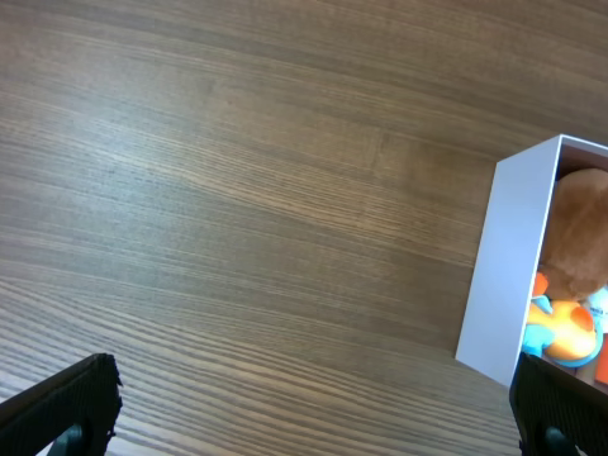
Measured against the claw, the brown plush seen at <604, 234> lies right.
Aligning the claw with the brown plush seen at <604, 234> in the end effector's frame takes 8.6 inches to the right and 2.7 inches down.
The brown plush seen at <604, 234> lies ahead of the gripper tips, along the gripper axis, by 8.1 inches.
